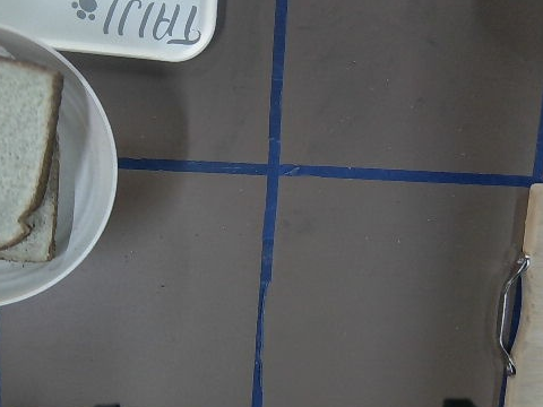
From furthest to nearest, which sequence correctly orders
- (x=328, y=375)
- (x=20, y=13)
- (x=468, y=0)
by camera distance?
(x=328, y=375), (x=468, y=0), (x=20, y=13)

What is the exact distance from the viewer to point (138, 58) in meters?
0.443

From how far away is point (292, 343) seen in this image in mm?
486

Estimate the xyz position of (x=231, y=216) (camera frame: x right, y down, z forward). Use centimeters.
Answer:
(-3.6, 1.2, 46.7)

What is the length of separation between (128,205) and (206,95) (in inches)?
4.62

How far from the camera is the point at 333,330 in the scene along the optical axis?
1.601ft

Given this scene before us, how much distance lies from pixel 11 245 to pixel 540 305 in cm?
45.0

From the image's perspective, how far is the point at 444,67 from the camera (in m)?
0.467

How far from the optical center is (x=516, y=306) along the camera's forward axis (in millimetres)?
499

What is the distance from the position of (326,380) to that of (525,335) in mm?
187

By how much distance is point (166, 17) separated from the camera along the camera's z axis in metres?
0.440

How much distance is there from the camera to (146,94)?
44.7 centimetres

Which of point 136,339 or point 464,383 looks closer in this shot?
point 136,339

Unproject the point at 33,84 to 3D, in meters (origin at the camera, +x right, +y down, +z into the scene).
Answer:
(-0.158, -0.079, 0.344)

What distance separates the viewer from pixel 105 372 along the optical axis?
47.4 centimetres

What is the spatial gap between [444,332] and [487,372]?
0.059 metres

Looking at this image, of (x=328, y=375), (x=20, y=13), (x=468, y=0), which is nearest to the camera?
(x=20, y=13)

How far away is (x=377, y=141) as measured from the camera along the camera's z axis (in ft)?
1.541

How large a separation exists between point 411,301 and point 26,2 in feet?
1.387

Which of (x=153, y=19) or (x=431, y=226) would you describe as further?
(x=431, y=226)

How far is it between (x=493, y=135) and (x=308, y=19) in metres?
0.191

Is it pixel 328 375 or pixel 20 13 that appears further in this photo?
pixel 328 375

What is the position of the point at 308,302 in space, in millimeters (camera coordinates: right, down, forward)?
(34, 91, 483)
